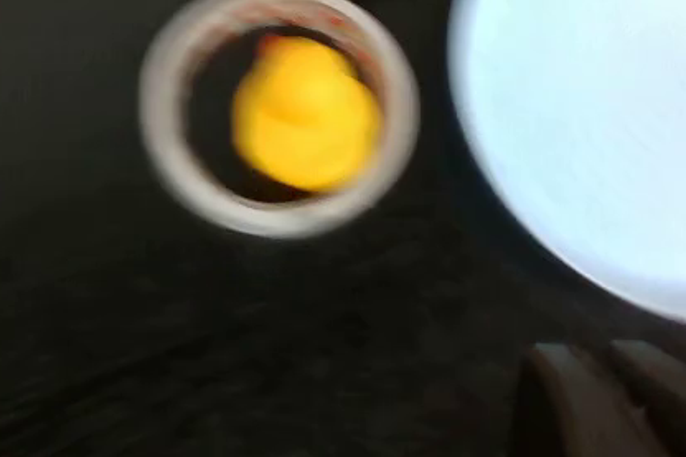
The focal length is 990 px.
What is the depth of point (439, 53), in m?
0.397
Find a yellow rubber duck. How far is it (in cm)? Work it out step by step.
Position in the image: (305, 117)
Edges: (241, 82), (373, 149)
Apparent span = sqrt((373 - 241)^2 + (149 - 82)^2) = 148 px
True span ≈ 5.8 cm
Distance from the camera = focal length * true span / apparent span = 990 * 5.8 / 148 = 38.8 cm
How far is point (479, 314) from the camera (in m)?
0.366
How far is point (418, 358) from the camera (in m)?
0.360
